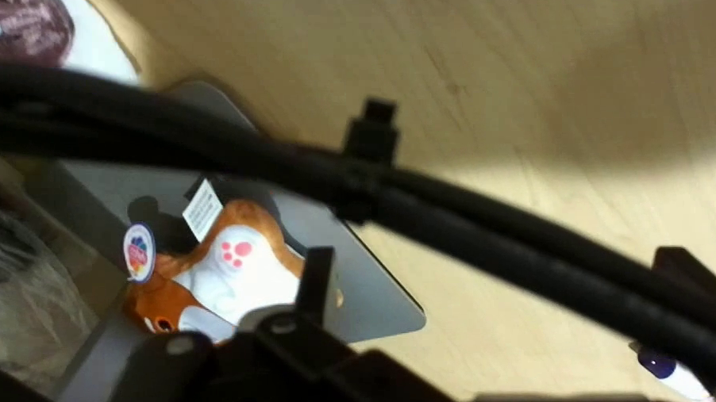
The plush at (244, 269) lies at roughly 33.2 centimeters from the camera.
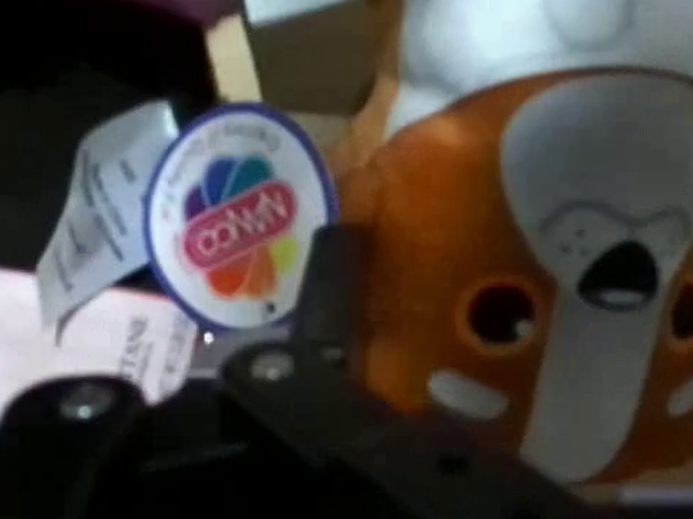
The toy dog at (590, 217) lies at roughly 15.1 centimeters from the camera.
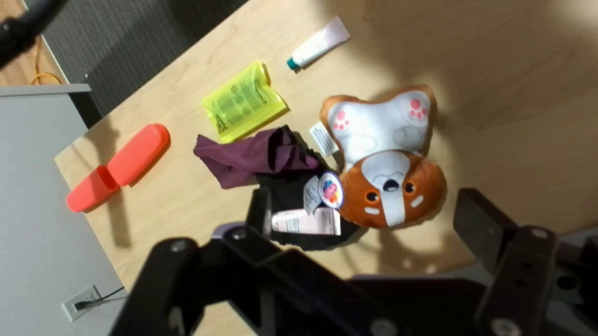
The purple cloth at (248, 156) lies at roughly 35.1 centimeters from the camera.
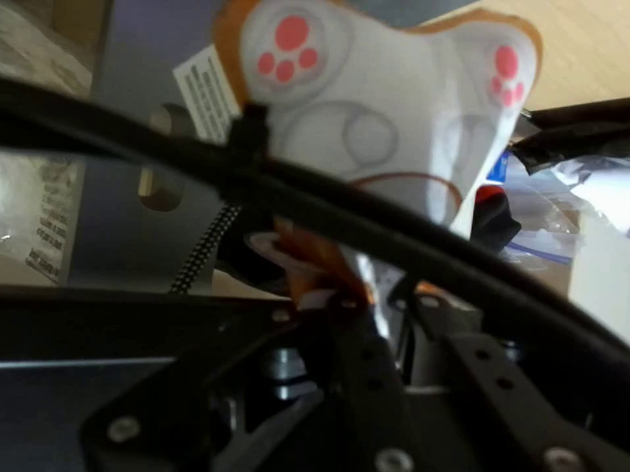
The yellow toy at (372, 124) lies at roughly 11.8 centimeters from the camera.
